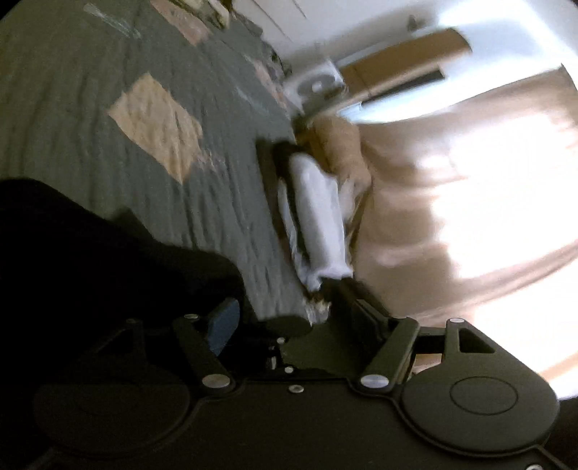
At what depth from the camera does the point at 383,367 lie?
0.212 feet

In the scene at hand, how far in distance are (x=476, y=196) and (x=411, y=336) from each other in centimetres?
152.9

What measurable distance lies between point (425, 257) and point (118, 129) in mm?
1486

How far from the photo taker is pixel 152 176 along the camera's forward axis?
373mm

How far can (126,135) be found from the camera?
34.2cm

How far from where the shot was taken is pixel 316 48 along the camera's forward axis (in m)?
1.464

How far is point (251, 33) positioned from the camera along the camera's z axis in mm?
1073

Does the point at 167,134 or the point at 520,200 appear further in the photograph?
the point at 520,200

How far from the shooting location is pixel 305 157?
28.30 inches

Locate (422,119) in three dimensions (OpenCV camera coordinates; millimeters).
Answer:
(777, -721, 1386)

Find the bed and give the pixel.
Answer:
(65, 119)

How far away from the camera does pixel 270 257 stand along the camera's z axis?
1.871 ft

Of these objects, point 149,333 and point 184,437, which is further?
point 149,333

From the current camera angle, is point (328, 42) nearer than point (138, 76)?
No

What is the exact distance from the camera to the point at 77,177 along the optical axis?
0.250 m

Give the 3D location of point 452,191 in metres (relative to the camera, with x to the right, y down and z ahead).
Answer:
(0.885, -0.260, 1.305)

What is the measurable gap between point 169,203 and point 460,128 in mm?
1581

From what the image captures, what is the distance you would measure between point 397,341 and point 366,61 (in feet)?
6.440
